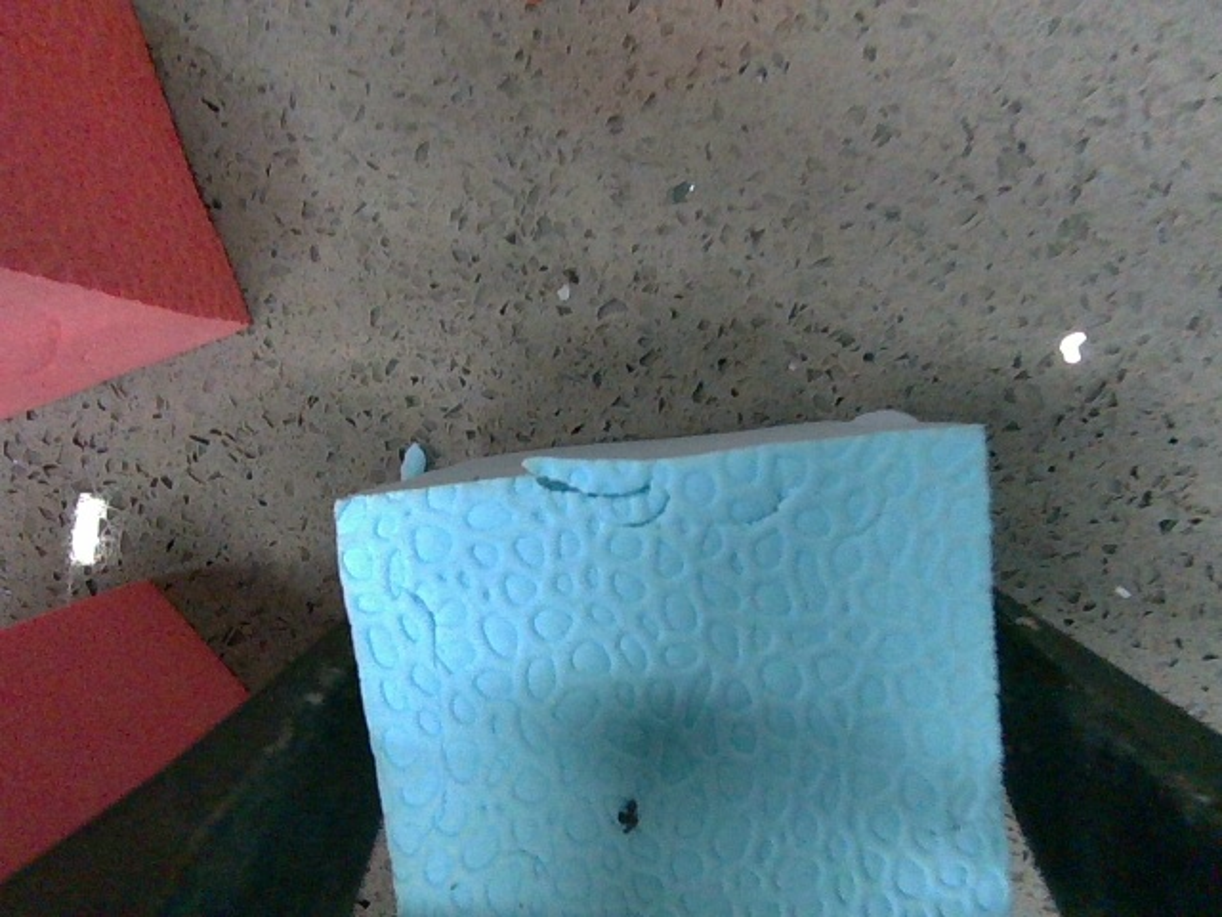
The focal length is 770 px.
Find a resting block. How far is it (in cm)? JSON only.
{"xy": [680, 677], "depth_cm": 6.6}
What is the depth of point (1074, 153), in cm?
12.4
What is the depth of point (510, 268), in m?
0.125
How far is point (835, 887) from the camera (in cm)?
6.6
